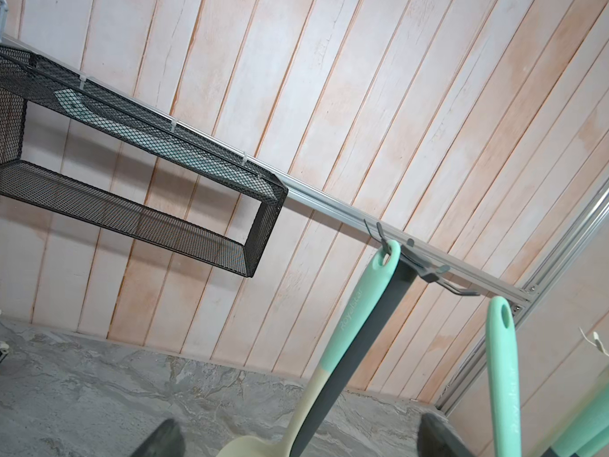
The side of the gripper that the teal handle at <378, 273> is on is the right.
To be level with the teal handle at <378, 273>, the gripper must still advance 11.6 cm.
